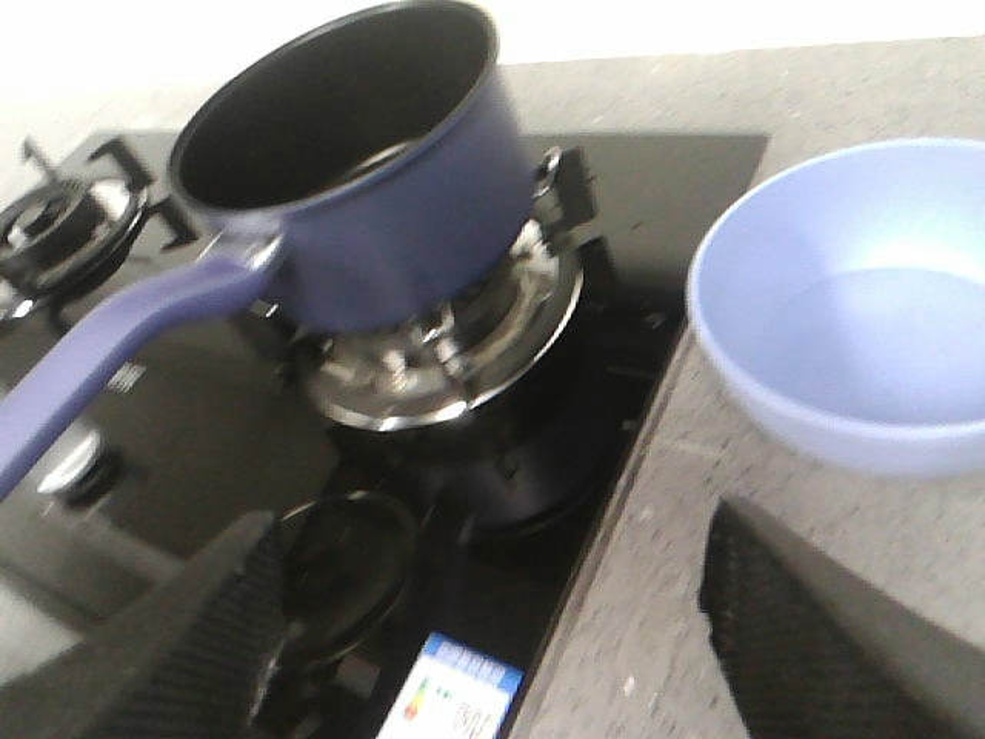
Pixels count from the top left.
Input: Compared to the wrists near (x=816, y=631), is the long handle near (x=108, y=354) down or up on screen?
Output: Up
Input: relative to the wrists near (x=816, y=631), is the pot near (x=387, y=171) down or up in the photo
Output: Up
Input: Along the gripper's pointing axis, does a displacement of 10 cm leave the fingertips short of the plane level with the pot near (x=387, y=171)? Reply YES or NO.
Output: YES
Input: Does the wrists near (x=816, y=631) lie to the right of the gripper in the frame? Reply YES or NO.
Output: YES
Input: The long handle near (x=108, y=354) is fixed in place; which horizontal direction should the pot near (x=387, y=171) be shifted to reach it?
Output: Left
Input: Hey, can you tell me whether the pot near (x=387, y=171) is closer to the camera or farther from it than the wrists near (x=816, y=631)?
Output: Farther
